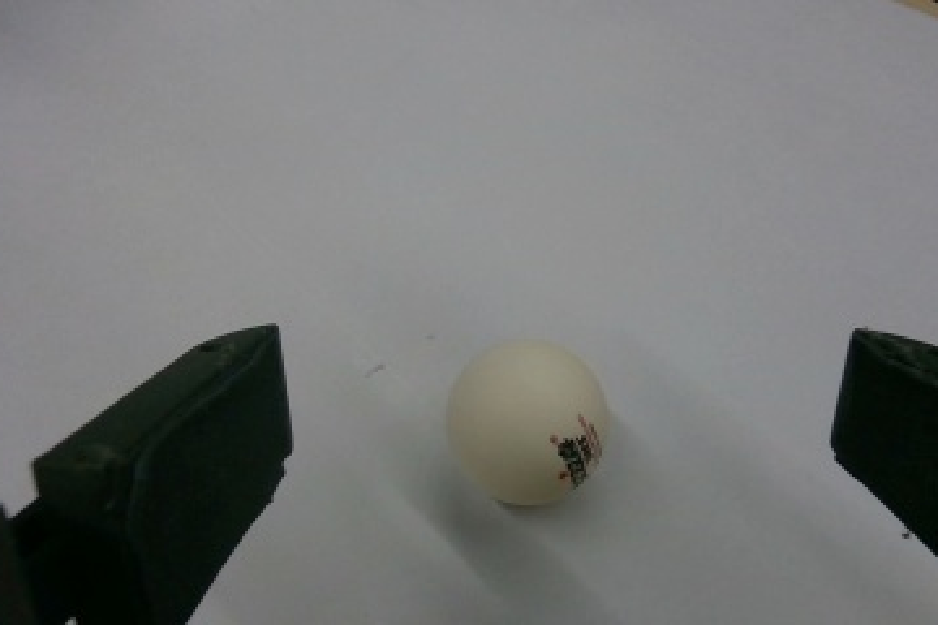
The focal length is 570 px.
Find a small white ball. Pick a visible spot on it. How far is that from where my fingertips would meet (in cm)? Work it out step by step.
Where the fingertips would meet: at (557, 344), depth ≈ 11.2 cm
Small white ball: at (530, 420), depth ≈ 12.1 cm
Forward = object depth − fingertip depth = 12.1 − 11.2 = 0.9 cm
Right of the fingertips ≈ -0.5 cm
Down from the fingertips ≈ 1.7 cm
Straight-line distance = √(forward² + right² + down²) = √(0.9² + (-0.5)² + 1.7²) = 2.0 cm
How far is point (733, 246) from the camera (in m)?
0.208
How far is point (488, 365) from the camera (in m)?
0.130
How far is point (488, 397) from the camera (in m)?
0.125
